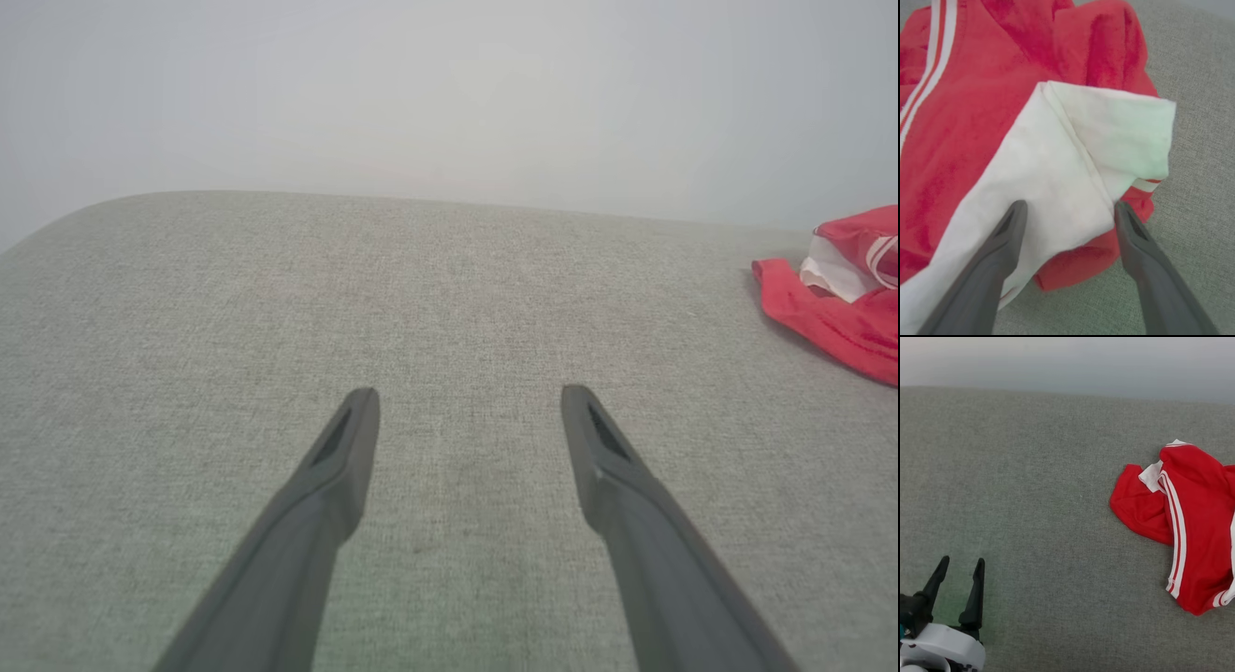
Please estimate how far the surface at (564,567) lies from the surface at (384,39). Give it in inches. approx. 19.2 inches
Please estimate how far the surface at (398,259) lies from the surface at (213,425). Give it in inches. approx. 5.5 inches
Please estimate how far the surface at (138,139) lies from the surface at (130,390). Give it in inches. approx. 16.7 inches
